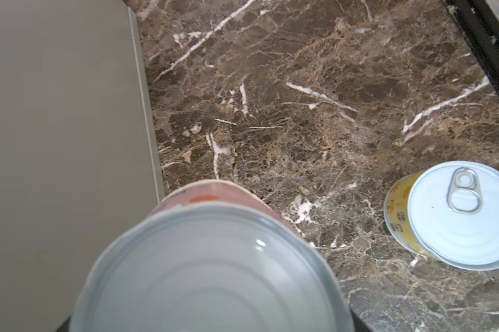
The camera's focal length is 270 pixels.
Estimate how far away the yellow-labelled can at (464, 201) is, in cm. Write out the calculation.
Actual span ≈ 7.6 cm
Edge pixels: (444, 262), (477, 163)
Span in pixels = √((477 − 444)² + (262 − 163)²) = 104 px
Distance = focal length × actual span / span in pixels = 270 × 7.6 / 104 = 19.7 cm
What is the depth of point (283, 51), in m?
0.332
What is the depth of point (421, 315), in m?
0.243
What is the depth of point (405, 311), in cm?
24.7
